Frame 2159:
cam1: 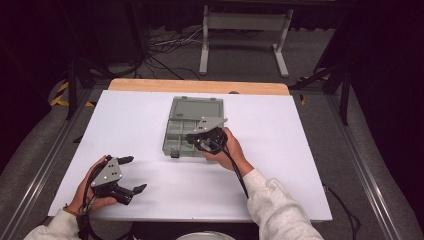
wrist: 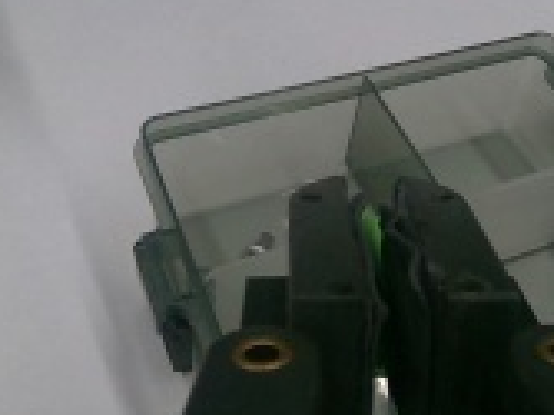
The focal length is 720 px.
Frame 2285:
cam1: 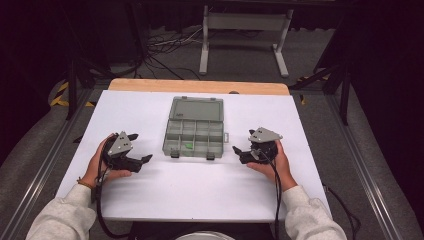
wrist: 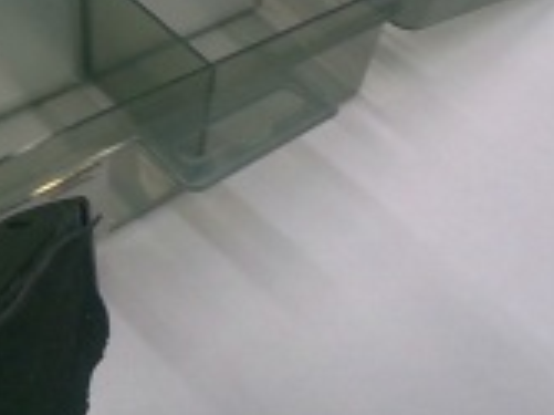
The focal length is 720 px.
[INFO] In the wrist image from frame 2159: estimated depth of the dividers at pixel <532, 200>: 0.192 m
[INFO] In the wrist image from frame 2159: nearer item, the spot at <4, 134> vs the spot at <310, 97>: the spot at <310, 97>
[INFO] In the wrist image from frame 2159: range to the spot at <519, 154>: 0.241 m
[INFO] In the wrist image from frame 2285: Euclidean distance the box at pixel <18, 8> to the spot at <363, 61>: 0.090 m
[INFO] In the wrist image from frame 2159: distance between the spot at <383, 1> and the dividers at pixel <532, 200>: 0.131 m
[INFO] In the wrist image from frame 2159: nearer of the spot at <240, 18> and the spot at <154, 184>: the spot at <154, 184>
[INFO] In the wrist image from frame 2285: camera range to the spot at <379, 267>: 0.176 m
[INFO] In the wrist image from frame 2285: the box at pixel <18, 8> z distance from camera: 0.166 m
